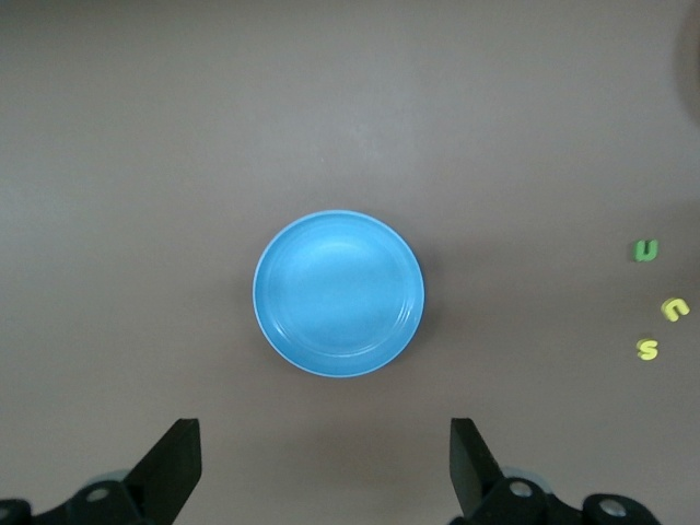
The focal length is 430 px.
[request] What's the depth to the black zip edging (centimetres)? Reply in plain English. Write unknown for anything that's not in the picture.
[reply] unknown
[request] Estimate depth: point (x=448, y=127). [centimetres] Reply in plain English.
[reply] Its depth is about 47.8 cm.
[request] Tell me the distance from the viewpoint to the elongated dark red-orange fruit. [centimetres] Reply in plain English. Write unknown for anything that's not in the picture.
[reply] unknown
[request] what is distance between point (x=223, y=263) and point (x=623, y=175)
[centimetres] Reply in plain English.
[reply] It's about 47.8 cm.
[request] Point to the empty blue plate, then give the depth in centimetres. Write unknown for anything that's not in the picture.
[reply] (x=339, y=294), 50.6 cm
